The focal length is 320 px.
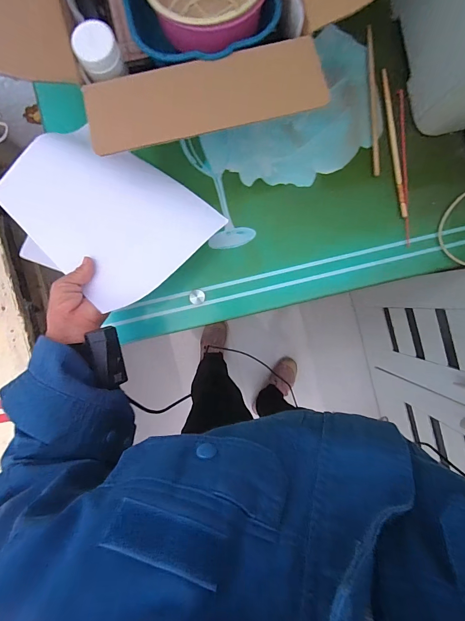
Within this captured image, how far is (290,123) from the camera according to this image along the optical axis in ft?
1.735

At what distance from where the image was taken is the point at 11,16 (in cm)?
38.8

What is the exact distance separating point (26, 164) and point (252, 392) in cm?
102.7

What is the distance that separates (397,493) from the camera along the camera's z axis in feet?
0.700

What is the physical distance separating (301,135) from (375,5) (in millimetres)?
228

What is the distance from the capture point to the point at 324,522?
20.1cm

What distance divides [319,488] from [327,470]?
1.6cm

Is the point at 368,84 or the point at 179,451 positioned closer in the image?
the point at 179,451

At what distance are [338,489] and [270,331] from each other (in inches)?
75.85

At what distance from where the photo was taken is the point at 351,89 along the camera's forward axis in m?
0.525

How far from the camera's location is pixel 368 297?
3.521ft

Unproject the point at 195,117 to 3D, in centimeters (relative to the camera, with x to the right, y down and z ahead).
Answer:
(-4.5, -23.6, 39.9)

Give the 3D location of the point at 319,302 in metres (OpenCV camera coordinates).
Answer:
(0.519, -0.045, 1.930)

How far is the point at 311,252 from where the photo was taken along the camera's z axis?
0.548 metres

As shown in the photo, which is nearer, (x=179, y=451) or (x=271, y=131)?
(x=179, y=451)

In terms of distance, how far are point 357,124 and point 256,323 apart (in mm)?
1657

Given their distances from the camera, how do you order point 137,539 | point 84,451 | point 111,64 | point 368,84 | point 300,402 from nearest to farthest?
1. point 137,539
2. point 84,451
3. point 111,64
4. point 368,84
5. point 300,402

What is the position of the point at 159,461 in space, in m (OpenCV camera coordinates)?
(-0.050, 0.103, 0.222)

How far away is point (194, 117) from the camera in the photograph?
398 millimetres

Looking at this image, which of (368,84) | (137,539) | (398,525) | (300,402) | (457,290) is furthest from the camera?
(300,402)

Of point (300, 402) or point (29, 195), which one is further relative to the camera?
point (300, 402)

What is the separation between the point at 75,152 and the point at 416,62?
0.536 m

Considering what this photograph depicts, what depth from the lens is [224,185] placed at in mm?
531
